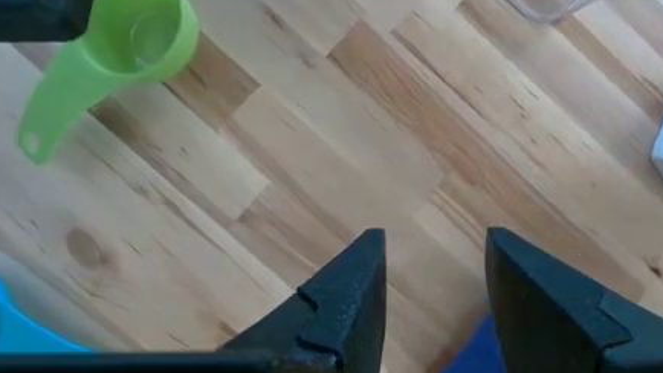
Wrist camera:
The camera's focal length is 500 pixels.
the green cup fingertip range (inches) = 11.5
